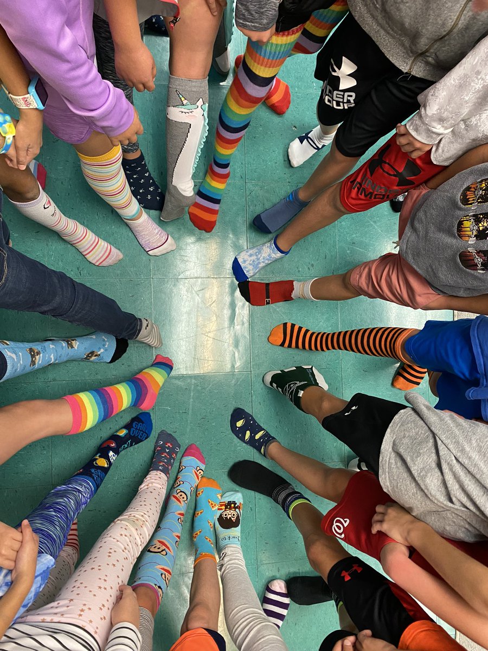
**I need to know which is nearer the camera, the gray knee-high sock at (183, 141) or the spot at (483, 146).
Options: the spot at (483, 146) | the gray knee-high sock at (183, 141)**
the spot at (483, 146)

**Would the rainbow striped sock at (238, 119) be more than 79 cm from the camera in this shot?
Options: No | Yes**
Yes

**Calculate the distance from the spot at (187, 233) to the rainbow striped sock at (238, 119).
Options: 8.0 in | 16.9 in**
16.9 in

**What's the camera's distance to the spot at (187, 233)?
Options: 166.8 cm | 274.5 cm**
166.8 cm

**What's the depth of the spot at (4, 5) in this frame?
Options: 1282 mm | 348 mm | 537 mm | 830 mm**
830 mm

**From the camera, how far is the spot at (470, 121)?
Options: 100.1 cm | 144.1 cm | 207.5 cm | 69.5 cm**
100.1 cm

